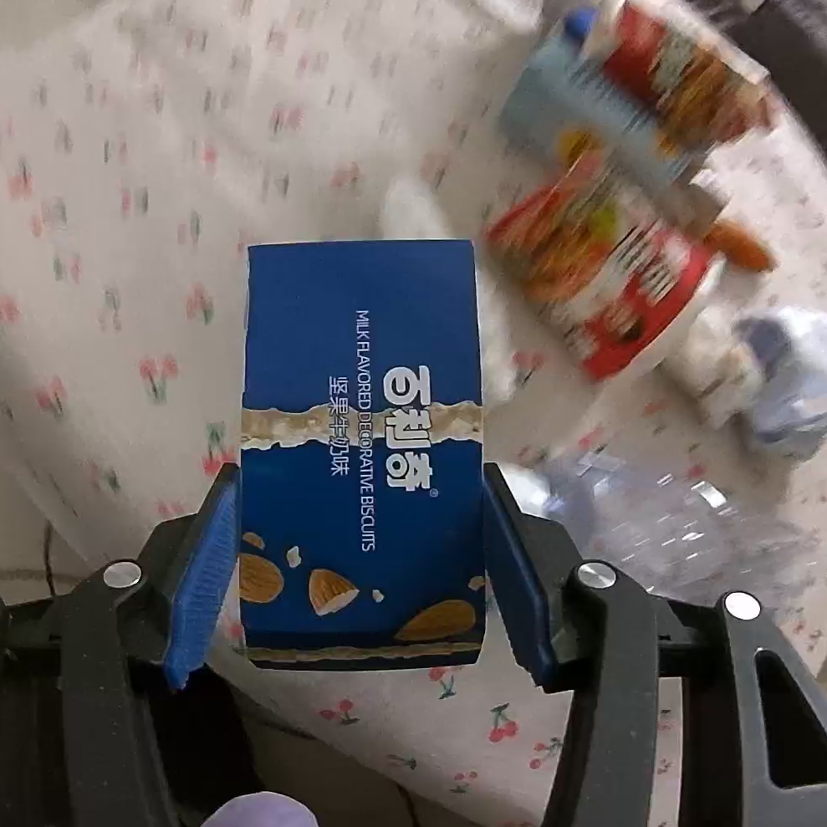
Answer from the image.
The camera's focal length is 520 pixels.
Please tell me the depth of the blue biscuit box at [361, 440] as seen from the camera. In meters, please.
In this image, the depth of the blue biscuit box at [361, 440] is roughly 0.108 meters.
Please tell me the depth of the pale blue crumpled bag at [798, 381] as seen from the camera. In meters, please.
In this image, the depth of the pale blue crumpled bag at [798, 381] is roughly 0.183 meters.
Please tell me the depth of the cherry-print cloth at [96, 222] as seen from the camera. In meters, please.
In this image, the depth of the cherry-print cloth at [96, 222] is roughly 0.190 meters.
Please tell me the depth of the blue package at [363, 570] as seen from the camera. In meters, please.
In this image, the depth of the blue package at [363, 570] is roughly 0.102 meters.
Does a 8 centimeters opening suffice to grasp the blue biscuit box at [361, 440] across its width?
Yes.
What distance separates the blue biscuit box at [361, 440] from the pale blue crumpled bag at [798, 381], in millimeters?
The blue biscuit box at [361, 440] and the pale blue crumpled bag at [798, 381] sit about 224 millimeters from each other.
